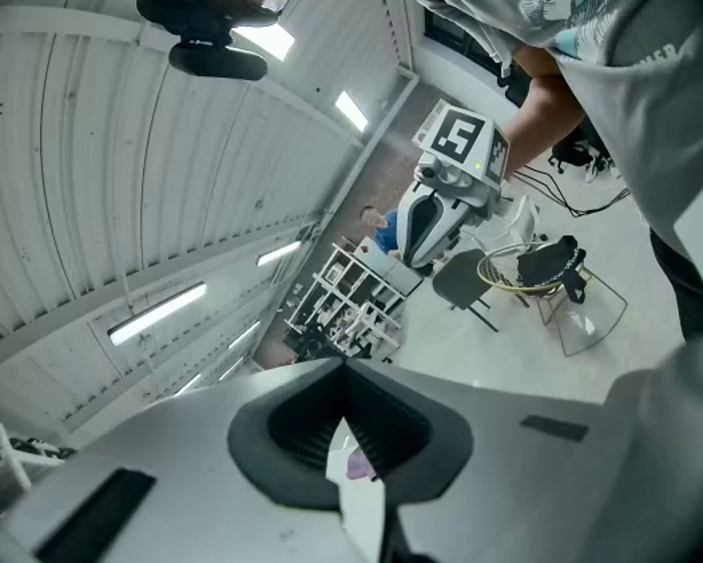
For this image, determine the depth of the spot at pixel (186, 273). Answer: I'd say 6.0 ft.
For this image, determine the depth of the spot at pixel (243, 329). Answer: I'd say 16.4 ft.
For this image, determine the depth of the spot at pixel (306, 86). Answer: I'd say 5.2 ft.
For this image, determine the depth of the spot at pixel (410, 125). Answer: I'd say 11.0 ft.
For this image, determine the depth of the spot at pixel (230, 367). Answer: I'd say 15.6 ft.
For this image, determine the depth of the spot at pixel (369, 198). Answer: I'd say 13.8 ft.
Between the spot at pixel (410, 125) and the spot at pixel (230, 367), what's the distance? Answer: approx 23.7 ft
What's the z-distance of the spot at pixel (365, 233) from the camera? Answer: 15.0 ft from the camera.
